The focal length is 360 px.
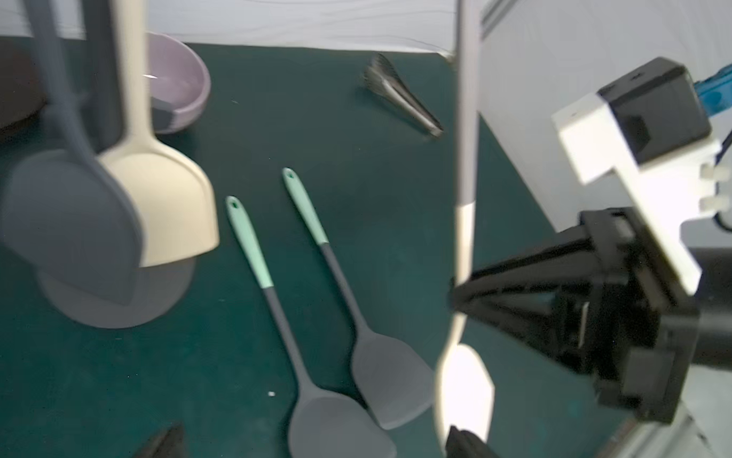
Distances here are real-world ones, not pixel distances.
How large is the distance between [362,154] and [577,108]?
0.40m

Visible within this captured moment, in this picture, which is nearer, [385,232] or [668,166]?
[668,166]

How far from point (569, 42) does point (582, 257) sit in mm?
648

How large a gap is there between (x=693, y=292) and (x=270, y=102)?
48.6 cm

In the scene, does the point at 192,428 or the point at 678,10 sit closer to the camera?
the point at 192,428

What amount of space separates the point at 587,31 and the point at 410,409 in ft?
2.21

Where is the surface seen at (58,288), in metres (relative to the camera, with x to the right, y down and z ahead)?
(-0.278, 0.050, 0.286)

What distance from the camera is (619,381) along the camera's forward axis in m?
0.19

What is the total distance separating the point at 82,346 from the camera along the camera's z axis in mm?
279

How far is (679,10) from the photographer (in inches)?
24.20

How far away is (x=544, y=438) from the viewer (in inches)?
19.43

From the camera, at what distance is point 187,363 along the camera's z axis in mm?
317

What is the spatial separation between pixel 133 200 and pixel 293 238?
0.23 meters

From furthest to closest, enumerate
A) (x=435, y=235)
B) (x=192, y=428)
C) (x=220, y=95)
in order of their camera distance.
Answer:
(x=435, y=235), (x=220, y=95), (x=192, y=428)

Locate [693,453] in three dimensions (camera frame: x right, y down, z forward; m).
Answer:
(0.506, 0.332, 0.629)

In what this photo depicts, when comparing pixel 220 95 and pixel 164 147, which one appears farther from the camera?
pixel 220 95

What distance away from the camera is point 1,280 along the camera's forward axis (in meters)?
0.27

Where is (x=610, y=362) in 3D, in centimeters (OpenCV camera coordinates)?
(12.1, 6.4, 19.9)

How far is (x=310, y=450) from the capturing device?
32.4 cm

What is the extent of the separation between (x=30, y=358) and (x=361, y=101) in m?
0.55

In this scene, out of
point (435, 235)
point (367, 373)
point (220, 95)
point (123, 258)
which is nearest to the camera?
point (123, 258)

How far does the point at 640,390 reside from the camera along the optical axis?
0.19m

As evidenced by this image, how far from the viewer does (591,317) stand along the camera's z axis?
0.657ft
